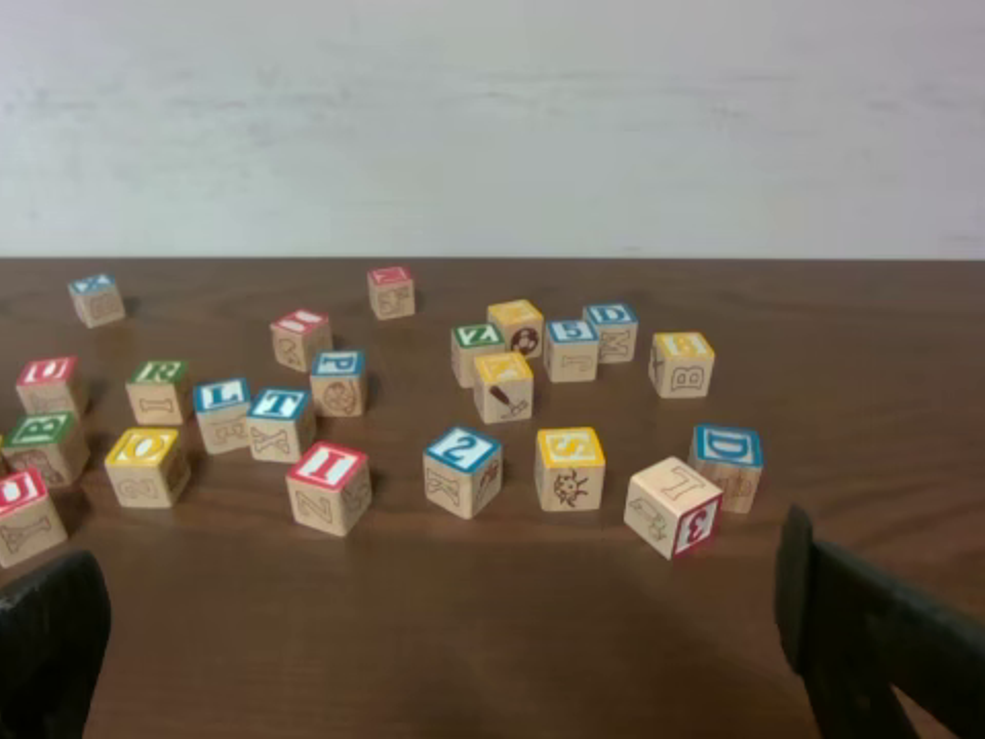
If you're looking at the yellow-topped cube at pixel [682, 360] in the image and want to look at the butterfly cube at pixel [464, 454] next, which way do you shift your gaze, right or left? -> left
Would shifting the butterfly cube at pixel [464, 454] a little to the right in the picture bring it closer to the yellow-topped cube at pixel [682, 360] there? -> yes
